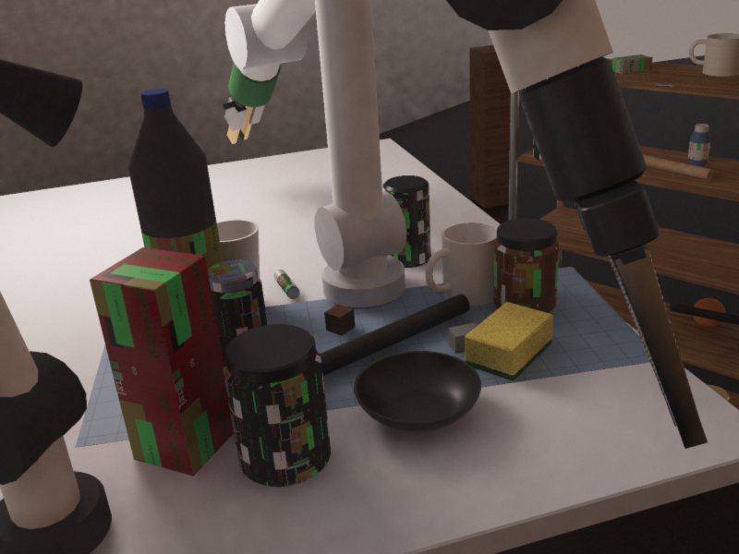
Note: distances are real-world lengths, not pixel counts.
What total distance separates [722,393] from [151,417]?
5.764 feet

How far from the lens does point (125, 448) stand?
784mm

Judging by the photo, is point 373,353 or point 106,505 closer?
point 106,505

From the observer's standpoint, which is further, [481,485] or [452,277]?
[452,277]

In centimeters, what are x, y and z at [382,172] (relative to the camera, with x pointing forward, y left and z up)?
(153.1, -2.7, 20.8)

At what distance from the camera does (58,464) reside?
2.073 ft

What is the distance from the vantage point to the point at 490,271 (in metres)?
0.993

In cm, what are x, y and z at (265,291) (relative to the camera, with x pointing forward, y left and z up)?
(108.6, 14.7, -2.0)

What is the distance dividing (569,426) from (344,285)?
0.362m

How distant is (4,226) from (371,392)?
2.950 feet

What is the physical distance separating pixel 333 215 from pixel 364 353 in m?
0.190

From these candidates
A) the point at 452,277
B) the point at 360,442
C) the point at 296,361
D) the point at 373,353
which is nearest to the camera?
the point at 296,361

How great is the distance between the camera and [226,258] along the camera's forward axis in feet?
3.205

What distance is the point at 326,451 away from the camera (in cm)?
72.9

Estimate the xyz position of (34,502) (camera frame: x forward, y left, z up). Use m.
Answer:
(0.627, 0.273, -0.184)

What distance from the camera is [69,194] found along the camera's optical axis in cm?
153.1

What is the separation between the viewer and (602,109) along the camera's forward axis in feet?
1.292

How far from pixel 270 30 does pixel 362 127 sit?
0.232 metres

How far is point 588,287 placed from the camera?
1033 mm

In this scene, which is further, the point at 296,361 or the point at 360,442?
the point at 360,442

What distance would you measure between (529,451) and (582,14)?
0.465 m

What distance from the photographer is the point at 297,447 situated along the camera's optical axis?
695mm

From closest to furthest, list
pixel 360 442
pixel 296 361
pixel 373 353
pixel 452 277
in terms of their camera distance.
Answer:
pixel 296 361 < pixel 360 442 < pixel 373 353 < pixel 452 277
